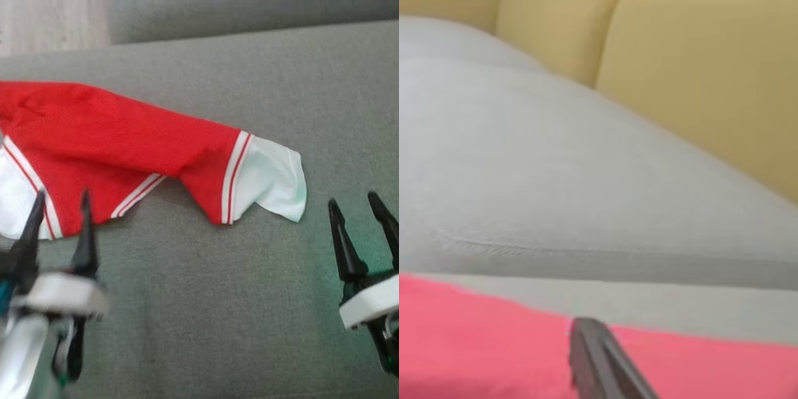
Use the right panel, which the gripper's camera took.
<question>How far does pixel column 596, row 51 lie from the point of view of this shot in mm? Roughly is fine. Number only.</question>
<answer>1719</answer>
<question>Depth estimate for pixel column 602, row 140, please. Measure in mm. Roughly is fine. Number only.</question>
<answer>895</answer>
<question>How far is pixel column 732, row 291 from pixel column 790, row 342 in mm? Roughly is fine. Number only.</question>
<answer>79</answer>
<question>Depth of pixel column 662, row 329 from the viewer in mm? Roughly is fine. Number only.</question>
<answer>373</answer>
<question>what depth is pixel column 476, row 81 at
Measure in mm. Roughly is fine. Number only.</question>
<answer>1159</answer>
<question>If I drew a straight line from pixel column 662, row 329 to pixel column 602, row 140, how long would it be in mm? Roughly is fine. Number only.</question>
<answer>549</answer>
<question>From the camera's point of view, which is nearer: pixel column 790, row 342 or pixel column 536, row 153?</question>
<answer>pixel column 790, row 342</answer>
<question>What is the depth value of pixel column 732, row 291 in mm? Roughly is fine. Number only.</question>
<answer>468</answer>
